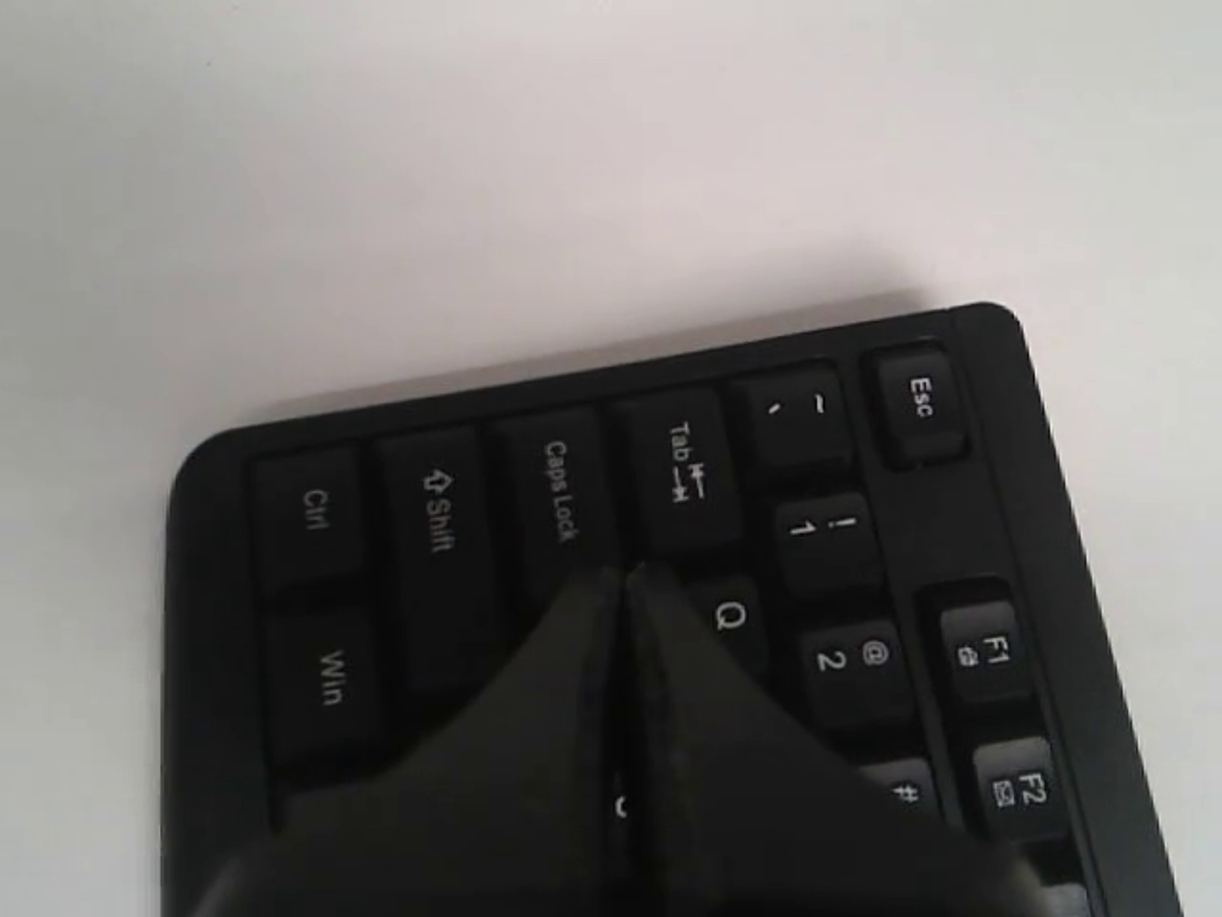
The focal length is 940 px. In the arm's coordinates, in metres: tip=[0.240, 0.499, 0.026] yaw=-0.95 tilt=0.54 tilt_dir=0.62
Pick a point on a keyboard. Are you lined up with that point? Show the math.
Keyboard: at (850, 488)
Where the gripper would land: (613, 664)
Error right in the image ≈ 0.036 m
Error up in the image ≈ 0.027 m
Image right, in the arm's axes = (cos(yaw), sin(yaw)) = (cos(-0.95), sin(-0.95)) = (0.582, -0.813)
Image up, in the arm's axes = (-sin(yaw), cos(yaw)) = (0.813, 0.582)
Move = error right × image right + error up × image up = 0.036 × (0.582, -0.813) + 0.027 × (0.813, 0.582) = (0.043, -0.014) m
Goal = tip + move = (0.240, 0.499) + (0.043, -0.014) = (0.283, 0.485) m
Distance to move = √(0.043² + (-0.014)²) = 0.045 m
Lined up (within 0.02 m)? 0.045 ≥ 0.02, so no
